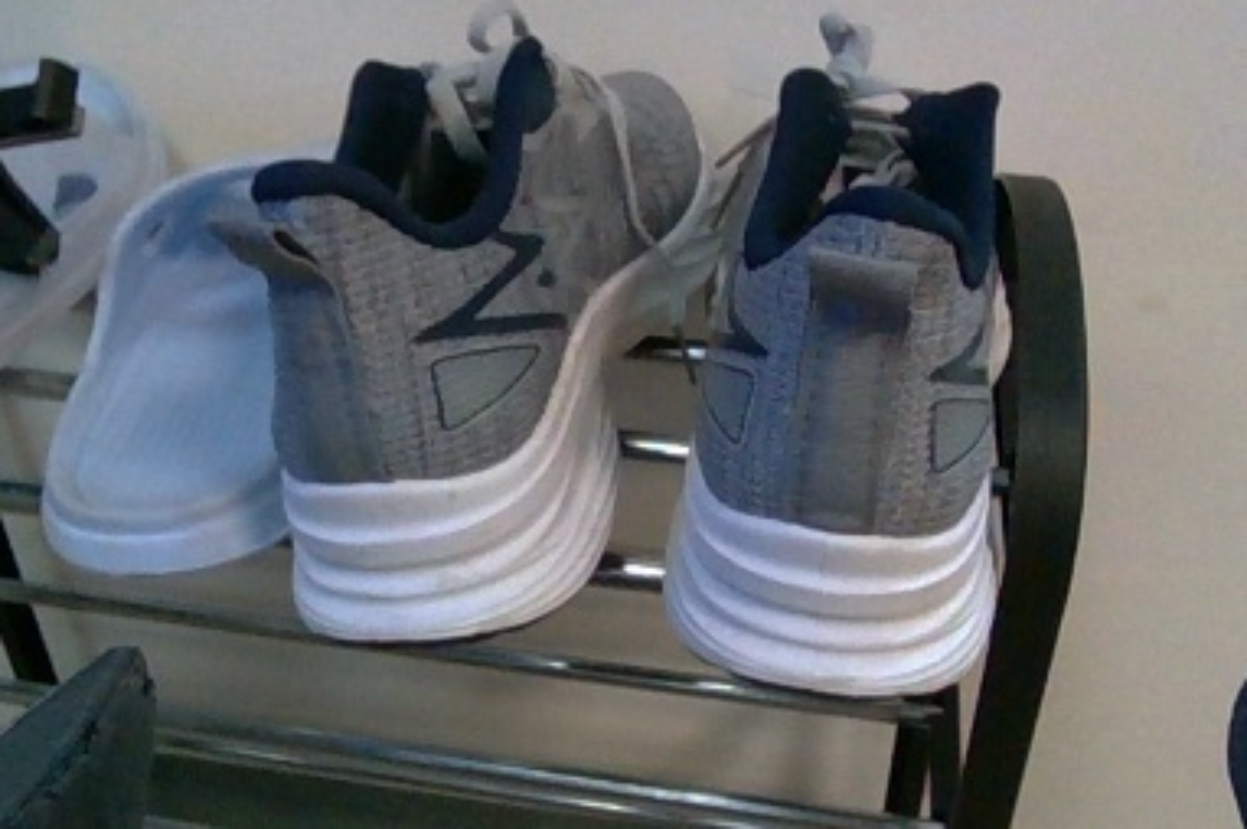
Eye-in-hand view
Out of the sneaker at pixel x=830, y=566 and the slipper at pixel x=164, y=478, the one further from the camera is the slipper.
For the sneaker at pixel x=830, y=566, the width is 2.6 in.
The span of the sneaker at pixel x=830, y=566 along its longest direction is 6.5 in.
